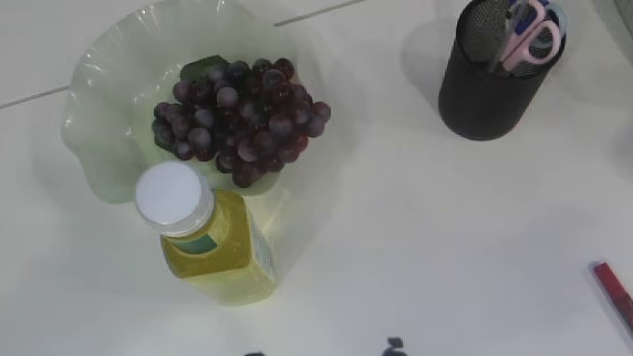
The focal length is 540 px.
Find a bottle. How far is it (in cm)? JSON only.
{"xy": [216, 249], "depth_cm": 35.2}
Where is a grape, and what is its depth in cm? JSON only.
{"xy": [282, 65], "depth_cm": 46.3}
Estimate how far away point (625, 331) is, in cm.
45.2
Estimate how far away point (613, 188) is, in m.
0.488
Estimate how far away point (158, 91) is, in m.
0.549
